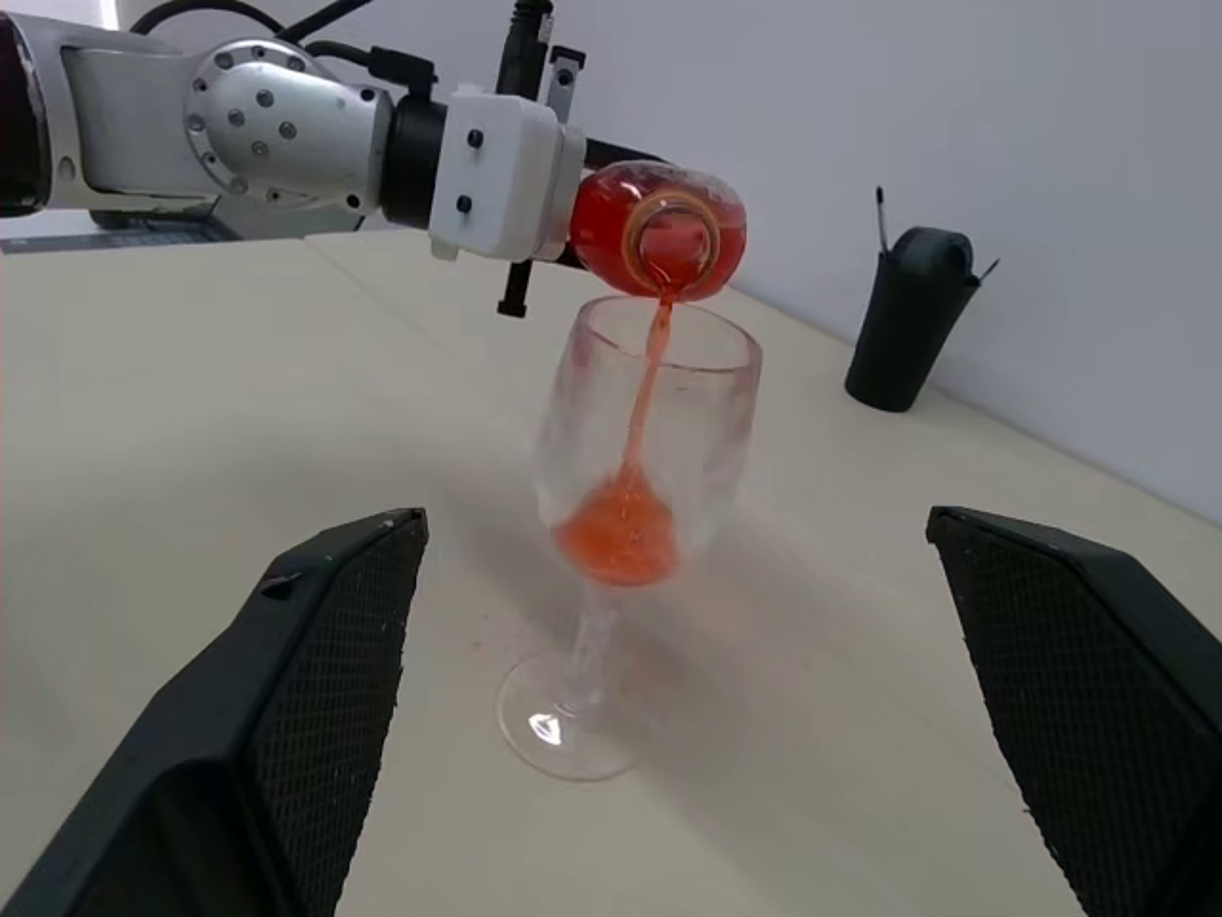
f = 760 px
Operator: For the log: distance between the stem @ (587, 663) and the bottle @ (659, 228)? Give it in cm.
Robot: 17.7
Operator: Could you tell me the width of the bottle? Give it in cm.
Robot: 5.8
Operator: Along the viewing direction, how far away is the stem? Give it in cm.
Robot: 31.3
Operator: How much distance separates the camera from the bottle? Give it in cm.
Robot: 24.0
